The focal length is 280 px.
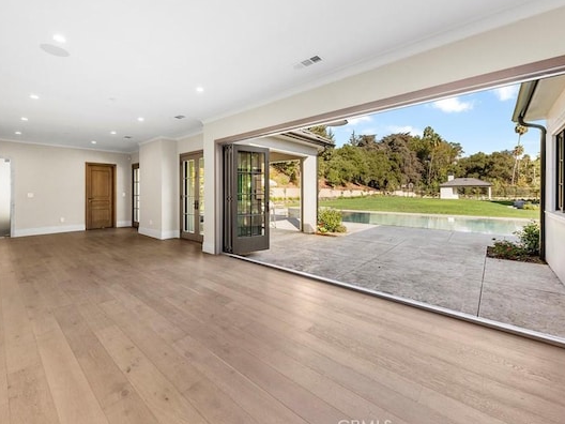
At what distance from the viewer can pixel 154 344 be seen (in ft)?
6.88

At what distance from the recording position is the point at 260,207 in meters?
5.62

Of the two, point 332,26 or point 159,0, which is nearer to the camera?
point 159,0

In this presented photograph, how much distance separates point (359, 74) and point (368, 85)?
0.19 m

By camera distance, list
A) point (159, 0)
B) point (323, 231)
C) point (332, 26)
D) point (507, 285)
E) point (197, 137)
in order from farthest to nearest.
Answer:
1. point (323, 231)
2. point (197, 137)
3. point (507, 285)
4. point (332, 26)
5. point (159, 0)

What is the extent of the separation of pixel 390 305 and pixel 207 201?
12.2 ft

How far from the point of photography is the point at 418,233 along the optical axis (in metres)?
8.60

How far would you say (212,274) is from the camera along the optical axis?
396cm

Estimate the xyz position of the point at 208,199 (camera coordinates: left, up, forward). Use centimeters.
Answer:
(150, 25, 535)

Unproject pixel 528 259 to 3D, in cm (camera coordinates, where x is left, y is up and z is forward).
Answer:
(-432, -84, 533)

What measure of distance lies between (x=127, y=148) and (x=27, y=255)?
446 cm

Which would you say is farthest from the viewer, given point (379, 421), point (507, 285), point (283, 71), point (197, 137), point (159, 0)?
point (197, 137)

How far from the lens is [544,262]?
16.9 feet

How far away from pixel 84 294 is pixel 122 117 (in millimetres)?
3572

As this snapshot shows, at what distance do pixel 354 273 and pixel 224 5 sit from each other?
3.76m

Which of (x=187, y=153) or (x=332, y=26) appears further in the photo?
(x=187, y=153)

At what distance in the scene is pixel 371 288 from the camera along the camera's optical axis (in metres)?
3.71

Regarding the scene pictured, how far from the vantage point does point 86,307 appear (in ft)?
8.84

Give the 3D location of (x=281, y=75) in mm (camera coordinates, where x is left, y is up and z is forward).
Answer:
(24, 1730, 3481)

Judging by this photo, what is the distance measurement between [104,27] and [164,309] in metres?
2.71

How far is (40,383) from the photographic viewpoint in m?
1.58

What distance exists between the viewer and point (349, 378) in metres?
1.82

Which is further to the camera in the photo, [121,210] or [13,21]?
[121,210]
